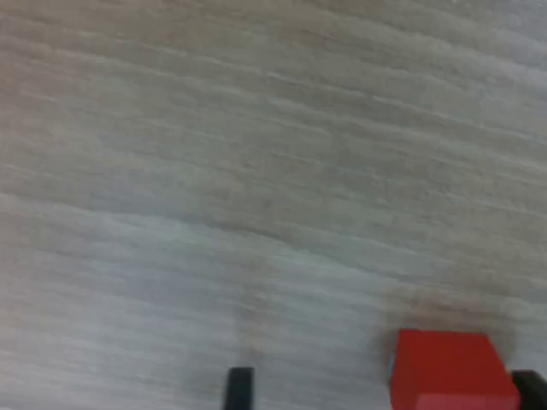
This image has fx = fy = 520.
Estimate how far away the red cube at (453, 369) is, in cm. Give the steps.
Actual size ≈ 2.9 cm
Edge pixels: (393, 369), (505, 369)
Size in pixels = 505 − 393 = 112 px
Distance from the camera = focal length × actual size / size in pixels = 520 × 2.9 / 112 = 13.5 cm
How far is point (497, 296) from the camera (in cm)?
14.7
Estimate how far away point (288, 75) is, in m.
0.124
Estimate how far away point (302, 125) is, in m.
0.129
